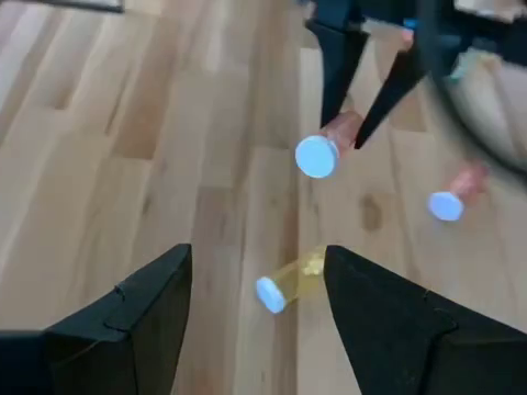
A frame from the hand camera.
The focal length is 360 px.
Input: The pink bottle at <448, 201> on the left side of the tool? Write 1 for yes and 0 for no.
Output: 0
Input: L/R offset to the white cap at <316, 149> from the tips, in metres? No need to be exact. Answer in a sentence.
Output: Laterally, the white cap at <316, 149> lies away from the gripper tips by 0.04 m right.
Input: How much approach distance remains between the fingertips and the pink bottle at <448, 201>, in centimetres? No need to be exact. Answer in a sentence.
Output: Counting only the direction the gripper points, the pink bottle at <448, 201> is ahead of the jaw tips by 18 cm.
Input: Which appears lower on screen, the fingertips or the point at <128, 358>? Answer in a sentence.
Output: The point at <128, 358> is lower in the image.
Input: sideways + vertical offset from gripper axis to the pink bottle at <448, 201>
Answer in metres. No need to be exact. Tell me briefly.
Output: You'd move 0.17 m right and 0.05 m down.
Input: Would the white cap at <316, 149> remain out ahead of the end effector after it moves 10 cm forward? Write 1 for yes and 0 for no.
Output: 1
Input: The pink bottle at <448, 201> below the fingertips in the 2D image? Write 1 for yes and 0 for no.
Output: 0.
